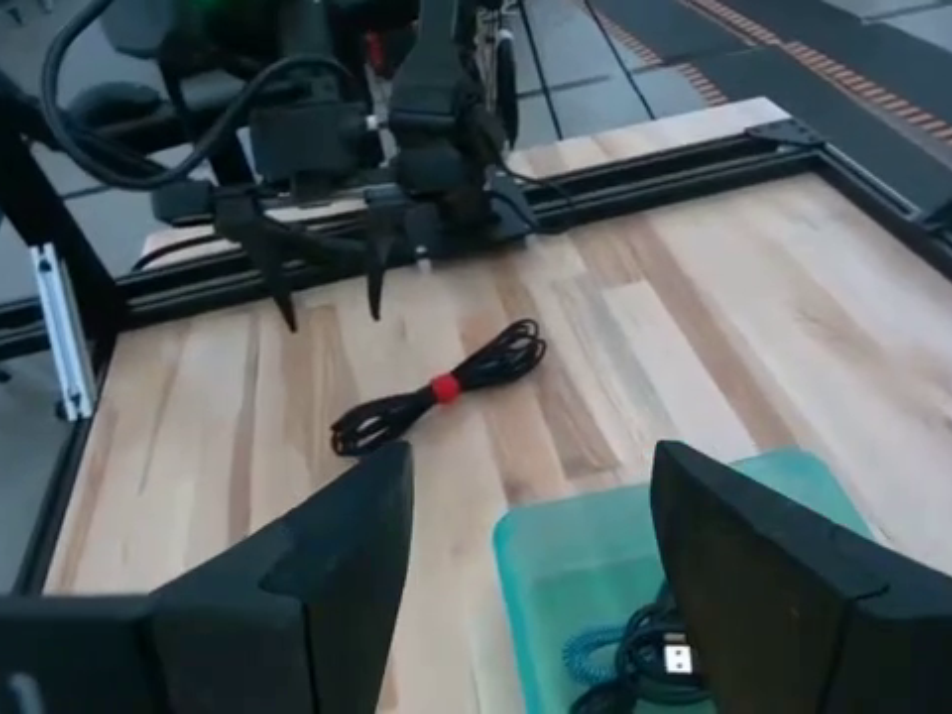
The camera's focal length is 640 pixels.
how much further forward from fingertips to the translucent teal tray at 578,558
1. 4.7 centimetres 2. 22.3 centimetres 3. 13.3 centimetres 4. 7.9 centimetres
2
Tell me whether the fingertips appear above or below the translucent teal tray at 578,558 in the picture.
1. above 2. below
1
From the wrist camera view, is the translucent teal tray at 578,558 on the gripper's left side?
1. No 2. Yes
1
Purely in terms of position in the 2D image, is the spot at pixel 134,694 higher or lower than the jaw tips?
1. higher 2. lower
2
